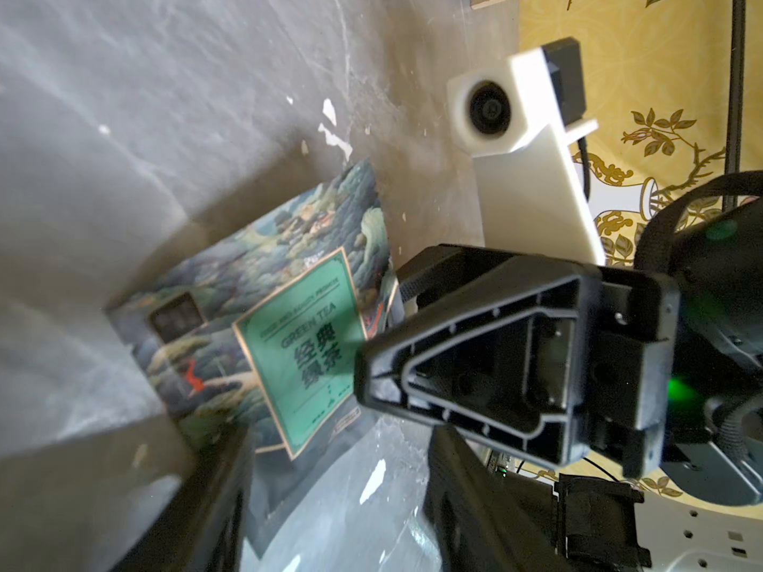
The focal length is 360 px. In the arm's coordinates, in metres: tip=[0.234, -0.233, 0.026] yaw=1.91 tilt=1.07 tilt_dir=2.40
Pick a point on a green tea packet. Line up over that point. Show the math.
Green tea packet: pixel (297, 354)
Where the gripper would land: (273, 421)
Error right in the picture: about 0.008 m
Error up in the picture: about 0.016 m
Picture right, in the arm's axes = (cos(yaw), sin(yaw)) = (cos(1.91), sin(1.91)) = (-0.333, 0.943)
Picture up, in the arm's axes = (-sin(yaw), cos(yaw)) = (-0.943, -0.333)
Move = error right * picture right + error up * picture up = 0.008 * (-0.333, 0.943) + 0.016 * (-0.943, -0.333) = (-0.018, 0.002) m
Target = tip + move = (0.234, -0.233) + (-0.018, 0.002) = (0.216, -0.231) m
Length of the move = sqrt((-0.018)^2 + 0.002^2) = 0.018 m
Lined up before moving (within 0.02 m)? 0.018 < 0.02, so yes
